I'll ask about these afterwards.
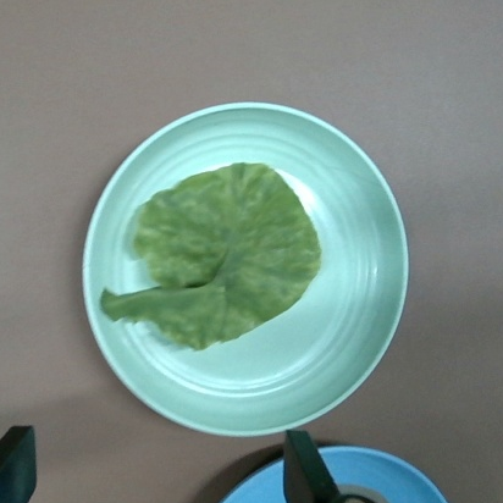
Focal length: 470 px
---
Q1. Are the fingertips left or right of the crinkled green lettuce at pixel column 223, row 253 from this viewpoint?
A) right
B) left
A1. B

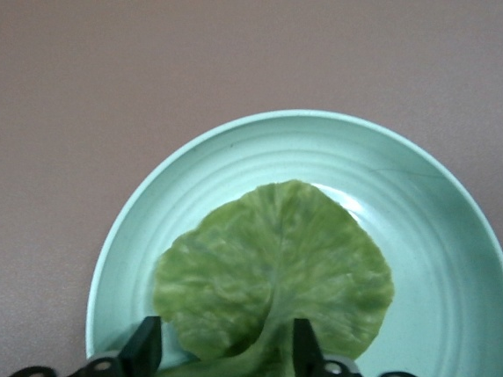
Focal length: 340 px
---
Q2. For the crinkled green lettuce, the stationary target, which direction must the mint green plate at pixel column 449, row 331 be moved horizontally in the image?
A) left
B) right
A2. A

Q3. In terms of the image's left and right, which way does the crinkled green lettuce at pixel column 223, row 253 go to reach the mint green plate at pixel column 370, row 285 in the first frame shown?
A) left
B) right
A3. B

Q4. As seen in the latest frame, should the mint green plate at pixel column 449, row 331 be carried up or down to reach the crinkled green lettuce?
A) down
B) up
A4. B

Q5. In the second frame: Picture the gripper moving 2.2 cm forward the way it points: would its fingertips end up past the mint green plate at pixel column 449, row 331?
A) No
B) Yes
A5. B

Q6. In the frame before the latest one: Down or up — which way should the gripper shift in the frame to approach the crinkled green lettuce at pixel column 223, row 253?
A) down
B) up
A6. B

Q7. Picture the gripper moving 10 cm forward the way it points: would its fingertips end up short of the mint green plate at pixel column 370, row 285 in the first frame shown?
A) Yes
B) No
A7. A

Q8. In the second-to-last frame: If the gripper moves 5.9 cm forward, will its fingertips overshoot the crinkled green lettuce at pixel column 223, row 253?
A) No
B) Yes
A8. A

